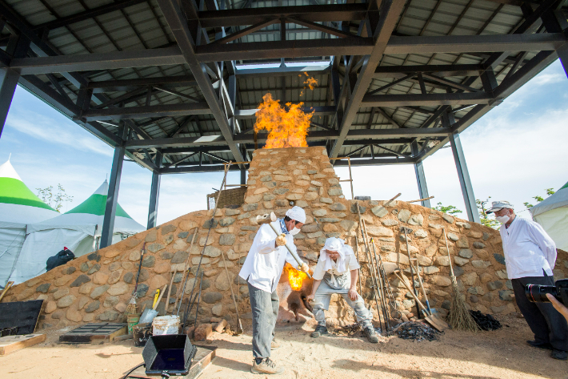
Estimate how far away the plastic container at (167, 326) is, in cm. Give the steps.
Endpoints: (152, 324), (179, 324)
Real size ≈ 36.0 cm
Apparent size = 179 − 152 = 27 px
Focal length ≈ 270 px
Distance = focal length × real size / apparent size = 270 × 36.0 / 27 = 360.0 cm
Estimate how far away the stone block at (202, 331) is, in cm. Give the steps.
Endpoints: (194, 332), (212, 332)
Real size ≈ 24.7 cm
Apparent size = 212 − 194 = 18 px
Distance = focal length × real size / apparent size = 270 × 24.7 / 18 = 370.5 cm
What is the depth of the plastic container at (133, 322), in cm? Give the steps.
Endpoints: (131, 314), (131, 334)
Real size ≈ 30.1 cm
Apparent size = 334 − 314 = 20 px
Distance = focal length × real size / apparent size = 270 × 30.1 / 20 = 406.4 cm
